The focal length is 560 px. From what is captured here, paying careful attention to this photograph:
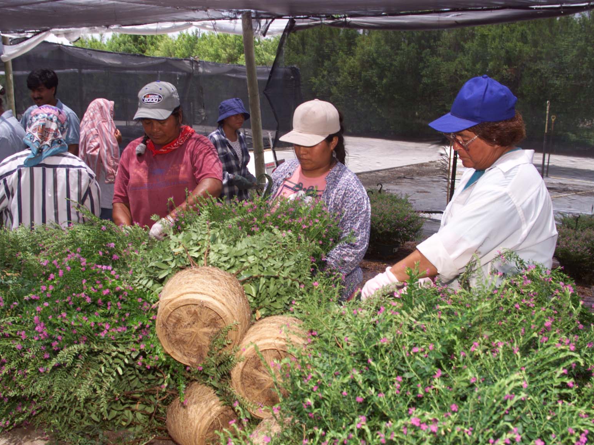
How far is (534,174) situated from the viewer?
202 cm

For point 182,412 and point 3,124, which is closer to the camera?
point 182,412

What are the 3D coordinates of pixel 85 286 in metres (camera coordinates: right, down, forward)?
(-0.83, 0.25, 2.18)

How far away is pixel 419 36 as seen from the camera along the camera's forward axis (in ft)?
22.3

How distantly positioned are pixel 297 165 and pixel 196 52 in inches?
1521

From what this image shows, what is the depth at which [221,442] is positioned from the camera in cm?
155

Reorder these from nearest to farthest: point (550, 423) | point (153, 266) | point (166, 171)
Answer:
point (550, 423), point (153, 266), point (166, 171)

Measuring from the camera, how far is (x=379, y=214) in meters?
6.40

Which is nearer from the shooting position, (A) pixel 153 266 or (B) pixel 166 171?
(A) pixel 153 266

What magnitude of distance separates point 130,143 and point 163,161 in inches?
10.6

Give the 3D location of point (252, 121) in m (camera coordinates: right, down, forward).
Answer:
(-0.48, -1.09, 5.97)

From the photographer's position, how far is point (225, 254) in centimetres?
216

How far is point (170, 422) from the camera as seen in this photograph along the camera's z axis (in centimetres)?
221

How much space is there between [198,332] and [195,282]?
0.57 ft

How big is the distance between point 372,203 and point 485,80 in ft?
16.0

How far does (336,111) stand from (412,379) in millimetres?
1719

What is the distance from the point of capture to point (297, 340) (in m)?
1.82

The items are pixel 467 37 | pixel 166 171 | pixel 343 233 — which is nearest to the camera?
pixel 343 233

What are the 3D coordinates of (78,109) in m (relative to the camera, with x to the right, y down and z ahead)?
(-4.11, -2.12, 10.44)

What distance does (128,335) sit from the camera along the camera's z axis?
2.13m

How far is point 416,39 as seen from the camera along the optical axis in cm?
685

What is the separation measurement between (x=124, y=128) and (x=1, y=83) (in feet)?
17.9

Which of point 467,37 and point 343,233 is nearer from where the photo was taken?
point 343,233
